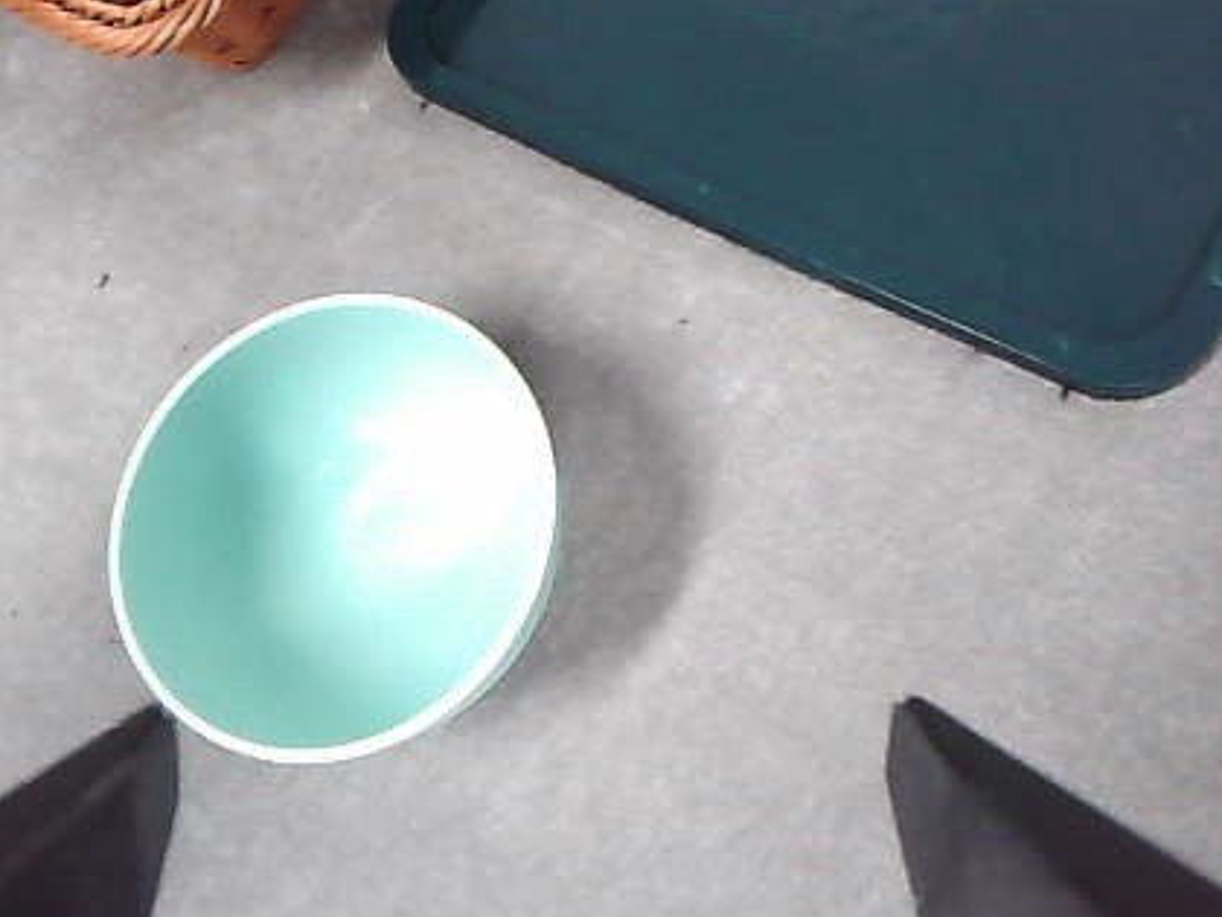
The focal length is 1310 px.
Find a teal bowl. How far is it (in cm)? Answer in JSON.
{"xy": [338, 528], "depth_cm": 38.7}
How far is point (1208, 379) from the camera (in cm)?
33.1
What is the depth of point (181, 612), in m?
0.365
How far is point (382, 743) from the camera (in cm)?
31.9
